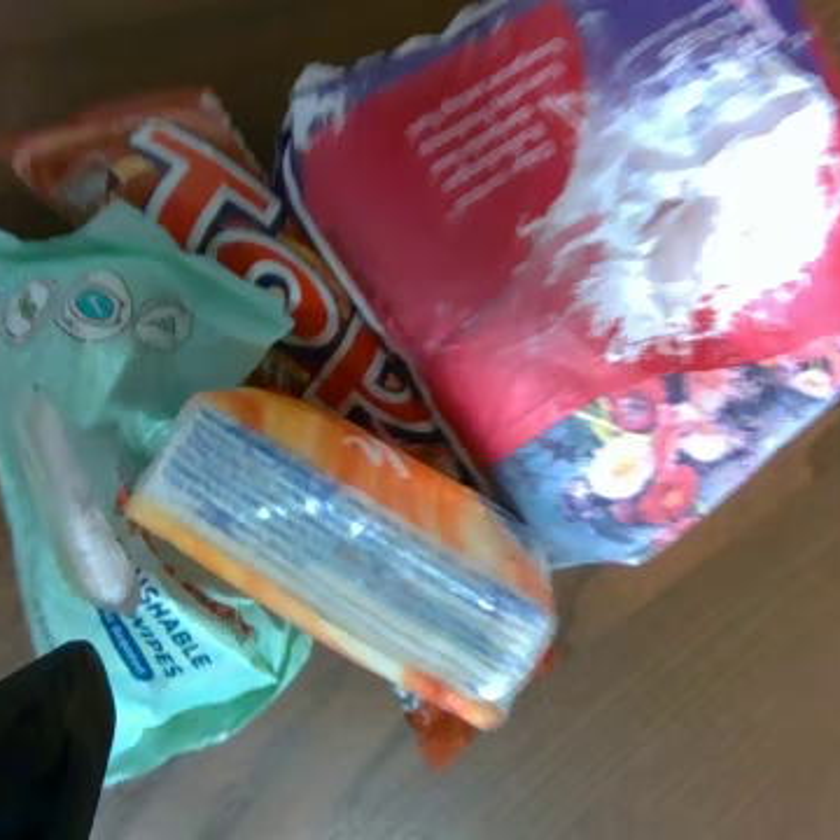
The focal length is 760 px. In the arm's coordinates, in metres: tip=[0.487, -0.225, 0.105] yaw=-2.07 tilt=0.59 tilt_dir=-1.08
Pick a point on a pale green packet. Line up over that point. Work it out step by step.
Pale green packet: pixel (113, 323)
Going straight down, the gripper lands at: (403, 638)
Error right in the image ≈ -0.048 m
Error up in the image ≈ 0.054 m
Image right, in the arm's axes = (cos(yaw), sin(yaw)) = (cos(-2.07), sin(-2.07)) = (-0.479, -0.878)
Image up, in the arm's axes = (-sin(yaw), cos(yaw)) = (0.878, -0.479)
Move = error right · image right + error up · image up = -0.048 · (-0.479, -0.878) + 0.054 · (0.878, -0.479) = (0.070, 0.016) m
Goal = tip + move = (0.487, -0.225) + (0.070, 0.016) = (0.557, -0.209) m
Length of the move = √(0.070² + 0.016²) = 0.072 m
Lined up already (within 0.02 m)? 0.072 ≥ 0.02, so no
